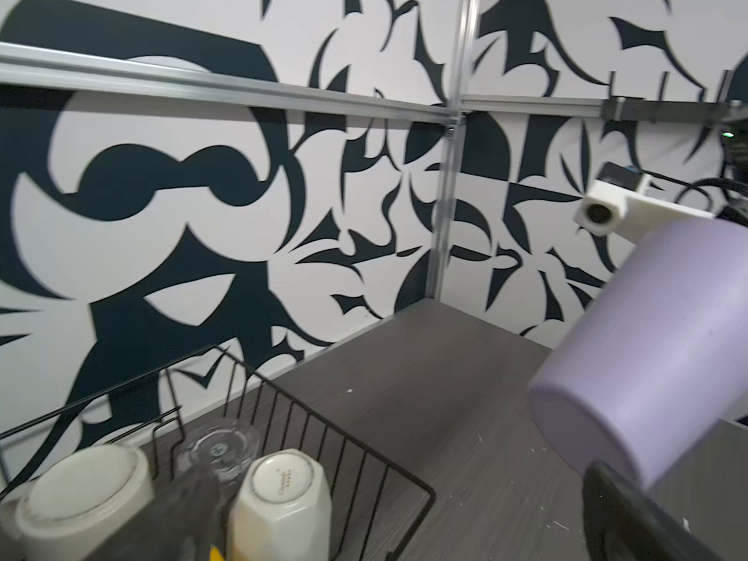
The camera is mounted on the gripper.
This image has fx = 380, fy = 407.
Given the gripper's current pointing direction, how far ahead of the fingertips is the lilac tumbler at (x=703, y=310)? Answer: Approximately 8.2 centimetres
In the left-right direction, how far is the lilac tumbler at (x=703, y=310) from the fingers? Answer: 14.0 centimetres right
